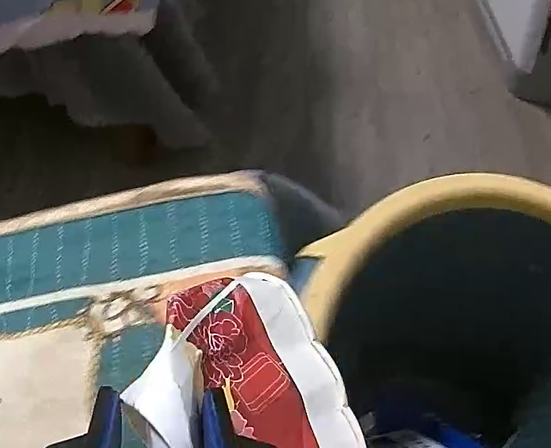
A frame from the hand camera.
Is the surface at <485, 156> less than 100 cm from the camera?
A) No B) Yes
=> B
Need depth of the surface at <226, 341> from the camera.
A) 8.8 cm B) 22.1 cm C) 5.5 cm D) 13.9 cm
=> D
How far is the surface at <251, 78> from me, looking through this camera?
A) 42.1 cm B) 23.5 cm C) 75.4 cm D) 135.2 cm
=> C
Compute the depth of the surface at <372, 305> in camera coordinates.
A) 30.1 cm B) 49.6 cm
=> A
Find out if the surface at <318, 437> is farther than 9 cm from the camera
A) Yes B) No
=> A
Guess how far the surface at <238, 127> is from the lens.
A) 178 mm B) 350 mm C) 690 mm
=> C
